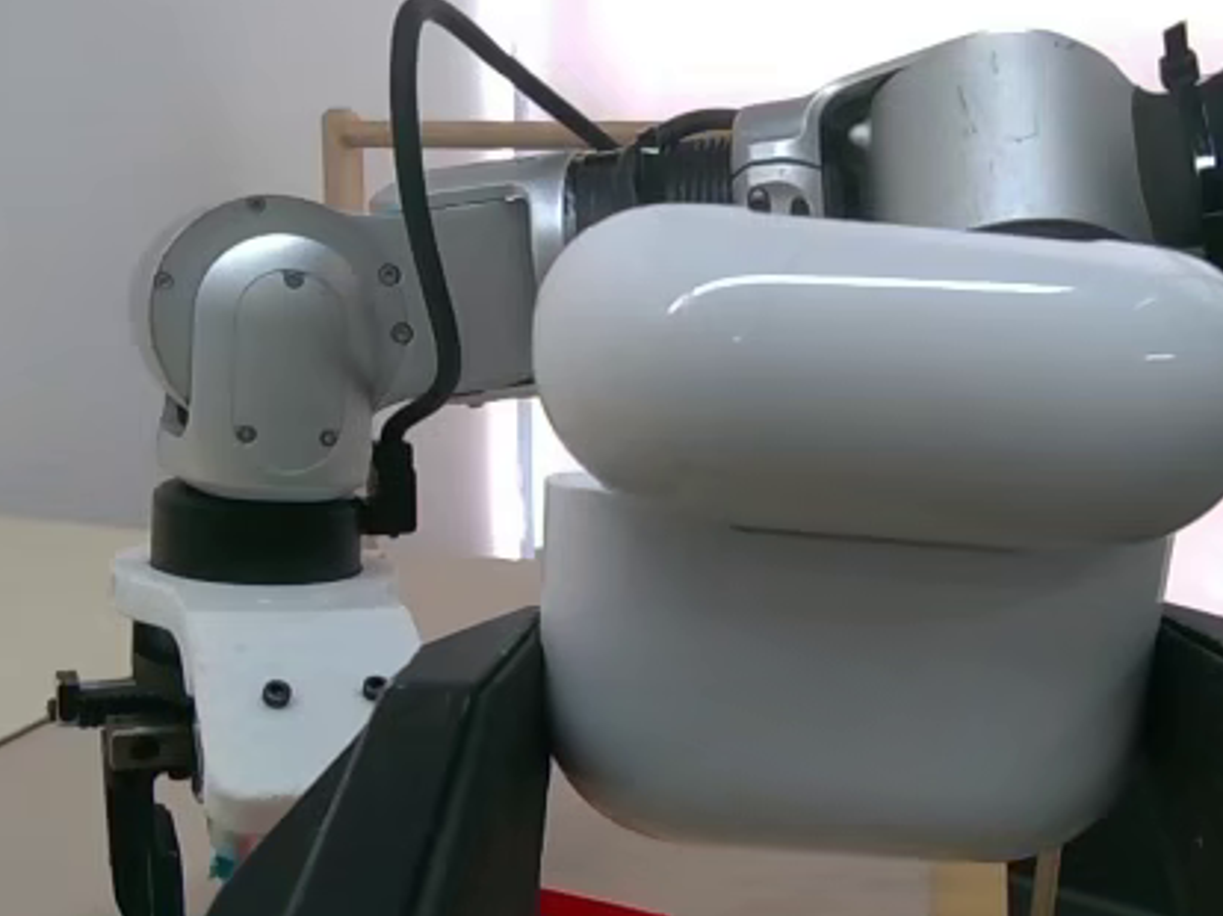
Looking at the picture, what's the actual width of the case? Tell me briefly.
The estimated width of the case is 4.7 cm.
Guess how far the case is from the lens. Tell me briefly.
In this image, the depth of the case is roughly 8.6 cm.
